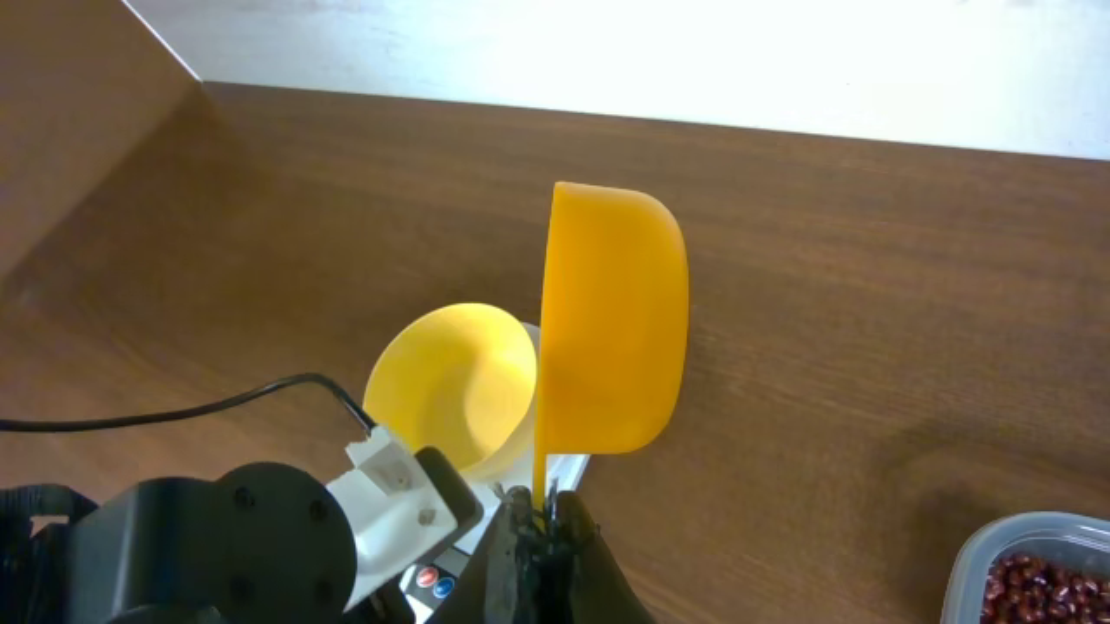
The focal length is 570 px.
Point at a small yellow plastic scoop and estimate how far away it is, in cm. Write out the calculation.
Position in the image: (614, 314)
Edges: (541, 344), (683, 351)
Apparent size = sqrt((683 - 541)**2 + (351 - 344)**2) = 142 px
Real size ~ 2.7 cm
Distance = focal length * real size / apparent size = 570 * 2.7 / 142 = 10.8 cm
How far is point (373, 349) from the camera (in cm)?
50.2
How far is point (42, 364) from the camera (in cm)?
63.6
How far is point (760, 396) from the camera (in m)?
0.38
